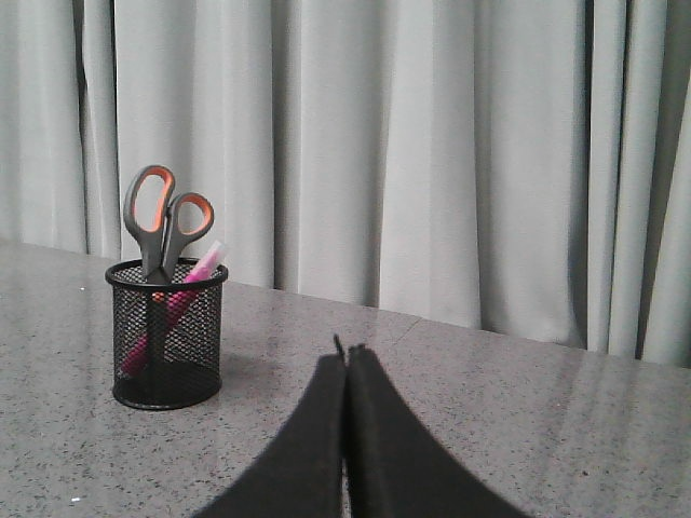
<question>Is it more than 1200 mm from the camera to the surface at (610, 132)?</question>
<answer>no</answer>
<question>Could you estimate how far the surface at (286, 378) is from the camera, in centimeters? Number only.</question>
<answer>46</answer>
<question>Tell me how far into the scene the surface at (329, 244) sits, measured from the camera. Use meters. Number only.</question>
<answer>0.70</answer>
